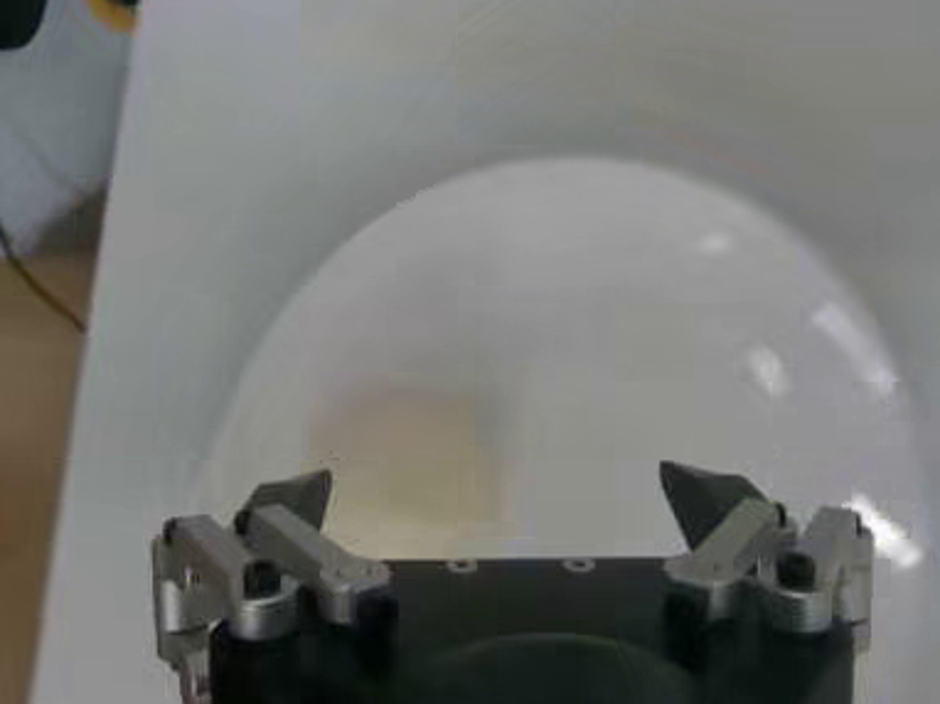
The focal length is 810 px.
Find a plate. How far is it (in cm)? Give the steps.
Pixel: (579, 326)
Edges: (271, 331), (901, 411)
Span in the image = sqrt((901 - 271)^2 + (411 - 331)^2) = 635 px
Real span: about 27.3 cm
Depth = focal length * real span / span in the image = 810 * 27.3 / 635 = 34.8 cm
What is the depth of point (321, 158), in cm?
35.1
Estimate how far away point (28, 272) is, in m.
0.98
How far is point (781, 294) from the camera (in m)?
0.35
